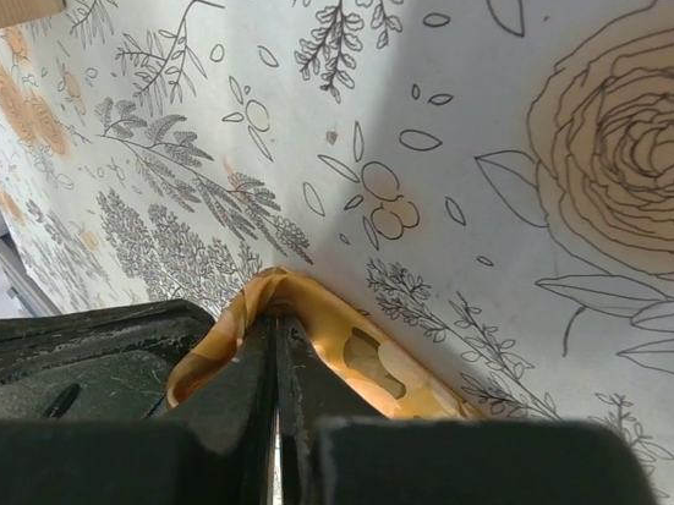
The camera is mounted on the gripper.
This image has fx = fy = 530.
- what's the real distance the point at 184,89 to the point at 6,243
In inches, please. Number only.
= 18.9
- Quick one: depth of the point at 241,259, in inches? Number only.
= 6.6
- quick q: the point at 6,243 farther from cam than the point at 464,384? Write 1 for yes and 0 for no.
= 1
- Along the viewing direction, how far away is the point at 396,33, in inches? Number only.
= 3.6
- What distance is the point at 631,306 from the camera at, in inches? Number only.
= 3.5
- How far is the point at 184,89 from me, looking through this camera, in inches? Number only.
= 5.6
